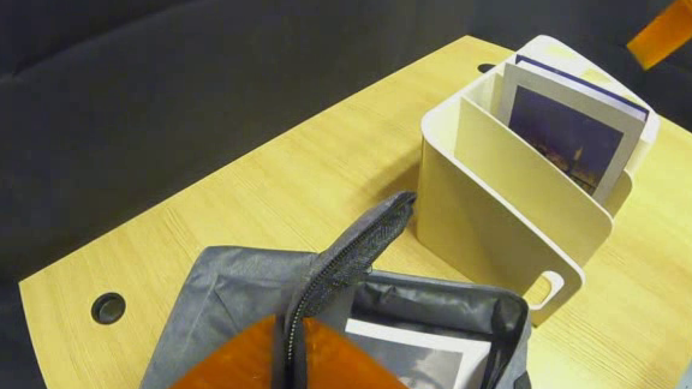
**Camera-to-cream bookshelf near x=509, y=226 range? Reply in plain English.**
34.7 cm.

**The book near x=570, y=136 or the point at x=204, y=371, farther from camera? Reply in plain English.**
The book near x=570, y=136 is farther.

**What is the Euclidean distance between the grey schoolbag near x=221, y=304 and the point at x=304, y=334? Reply in plain English.**
My estimate is 32.5 cm.

**Find which of the point at x=339, y=207 and the grey schoolbag near x=221, y=304 lies farther from the camera. Reply in plain English.**
The point at x=339, y=207 lies farther out.

**Is the point at x=580, y=193 in excess of 70 cm from the lens? Yes or no?**
no

**Which of the point at x=151, y=150 and the point at x=304, y=334 is at the greater distance from the camera? Reply in plain English.**
That would be the point at x=151, y=150.

